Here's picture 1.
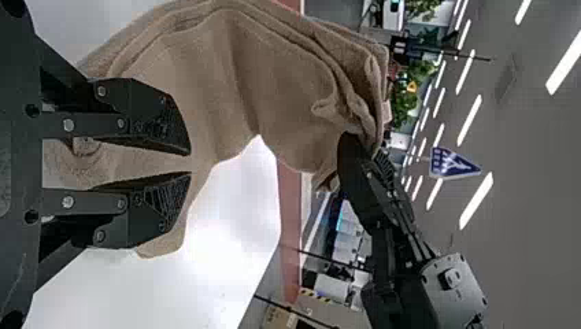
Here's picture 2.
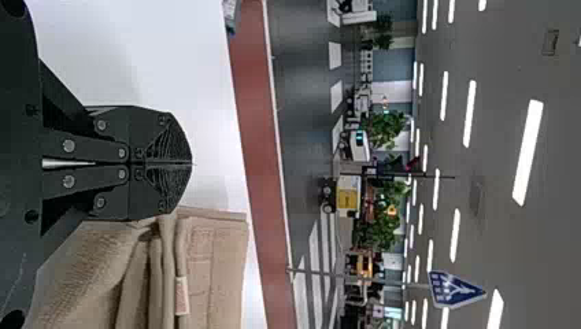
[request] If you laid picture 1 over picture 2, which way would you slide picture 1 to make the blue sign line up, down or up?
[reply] down
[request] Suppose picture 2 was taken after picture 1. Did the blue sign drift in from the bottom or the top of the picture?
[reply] the top
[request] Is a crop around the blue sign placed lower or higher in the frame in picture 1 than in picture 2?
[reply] higher
